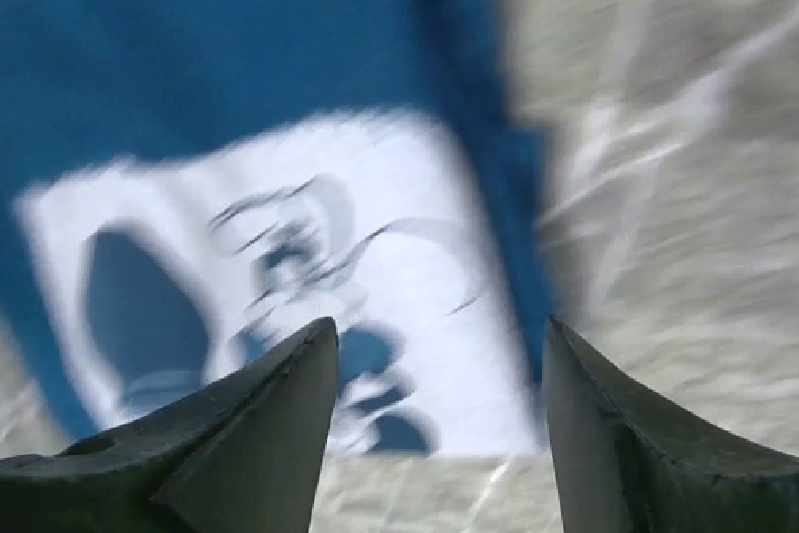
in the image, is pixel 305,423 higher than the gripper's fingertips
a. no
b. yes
a.
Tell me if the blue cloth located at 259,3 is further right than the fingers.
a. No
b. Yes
a.
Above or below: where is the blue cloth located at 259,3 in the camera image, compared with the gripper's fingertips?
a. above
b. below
a.
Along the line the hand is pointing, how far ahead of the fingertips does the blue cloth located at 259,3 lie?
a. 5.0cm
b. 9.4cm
b.
